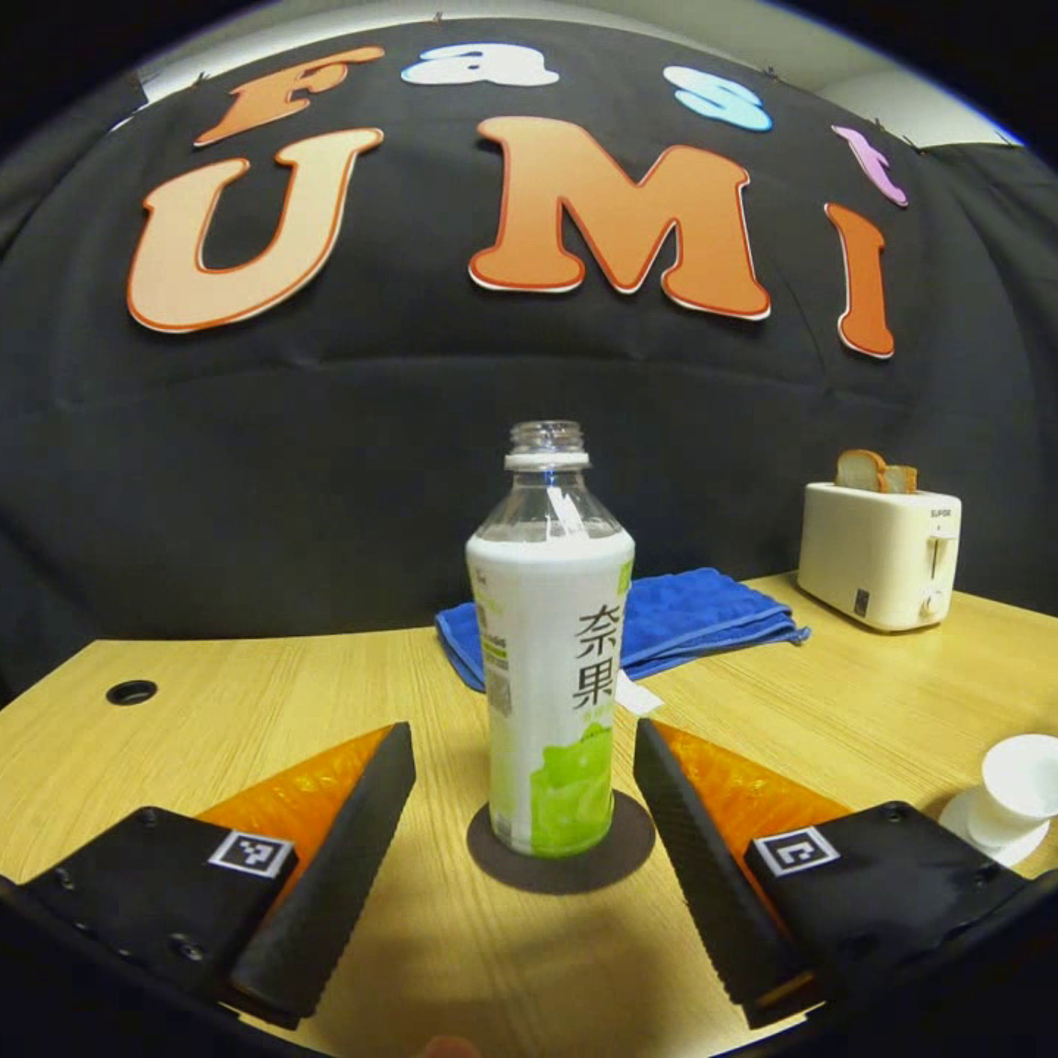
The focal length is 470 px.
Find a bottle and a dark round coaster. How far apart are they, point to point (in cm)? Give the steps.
Bottle: pixel (548, 548), depth ≈ 14.7 cm
Dark round coaster: pixel (567, 876), depth ≈ 16.5 cm
Gap in the image plane ≈ 17.6 cm
Depth gap = 16.5 − 14.7 = 1.8 cm
Total distance = √(gap in the image plane² + depth gap²) = √(17.6² + 1.8²) = 17.7 cm
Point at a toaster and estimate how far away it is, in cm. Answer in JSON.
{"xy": [880, 541], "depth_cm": 39.5}
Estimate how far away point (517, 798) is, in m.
0.172
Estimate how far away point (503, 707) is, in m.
0.166
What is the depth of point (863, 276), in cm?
50.4
